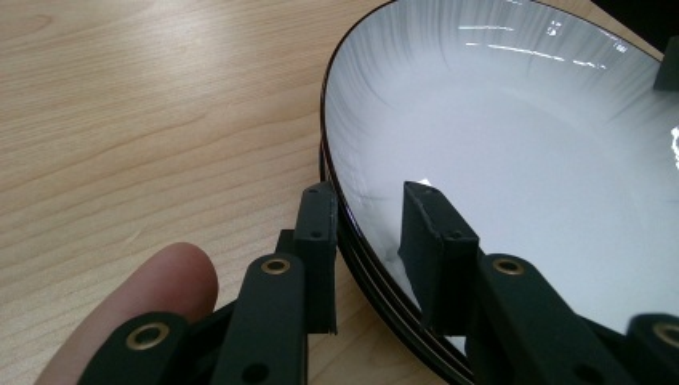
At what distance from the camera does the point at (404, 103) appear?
~0.17 m
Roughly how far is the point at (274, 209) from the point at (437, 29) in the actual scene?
~0.12 m
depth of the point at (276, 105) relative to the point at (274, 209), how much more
~0.03 m
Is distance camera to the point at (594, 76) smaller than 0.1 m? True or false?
False
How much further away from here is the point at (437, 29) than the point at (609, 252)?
~0.02 m
